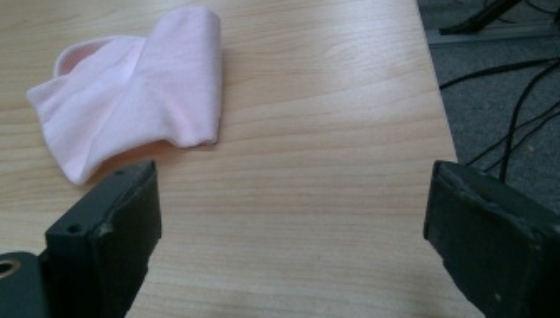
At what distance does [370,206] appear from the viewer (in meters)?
0.135

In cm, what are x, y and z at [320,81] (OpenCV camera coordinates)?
(2.0, -3.9, 18.6)

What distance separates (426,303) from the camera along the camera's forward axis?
0.111 m

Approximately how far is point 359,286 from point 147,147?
4.50 inches

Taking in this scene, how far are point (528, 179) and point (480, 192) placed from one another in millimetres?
998

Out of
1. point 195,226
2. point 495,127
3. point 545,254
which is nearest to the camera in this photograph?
point 545,254

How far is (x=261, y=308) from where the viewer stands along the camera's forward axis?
116 millimetres

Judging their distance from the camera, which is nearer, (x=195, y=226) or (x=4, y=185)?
(x=195, y=226)

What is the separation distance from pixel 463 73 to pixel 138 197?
4.264ft

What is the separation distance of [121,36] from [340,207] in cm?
18.3

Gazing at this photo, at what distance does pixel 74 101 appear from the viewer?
0.589ft

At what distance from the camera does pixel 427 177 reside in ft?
0.460

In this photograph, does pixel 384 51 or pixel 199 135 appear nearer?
pixel 199 135

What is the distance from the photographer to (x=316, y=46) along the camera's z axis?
206 mm

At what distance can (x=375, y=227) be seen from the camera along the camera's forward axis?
129mm

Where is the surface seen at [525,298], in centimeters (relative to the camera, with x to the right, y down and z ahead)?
(4.2, 2.4, 6.5)

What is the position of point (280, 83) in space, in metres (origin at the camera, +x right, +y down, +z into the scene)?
(0.000, -0.039, 0.190)

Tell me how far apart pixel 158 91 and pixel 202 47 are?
1.28 inches

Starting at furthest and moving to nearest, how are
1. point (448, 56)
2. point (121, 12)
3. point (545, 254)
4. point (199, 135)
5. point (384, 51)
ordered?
point (448, 56) → point (121, 12) → point (384, 51) → point (199, 135) → point (545, 254)

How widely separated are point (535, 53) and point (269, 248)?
1407 millimetres

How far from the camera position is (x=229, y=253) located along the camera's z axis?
13.1 centimetres

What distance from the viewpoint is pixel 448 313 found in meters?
0.108

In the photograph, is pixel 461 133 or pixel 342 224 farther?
pixel 461 133
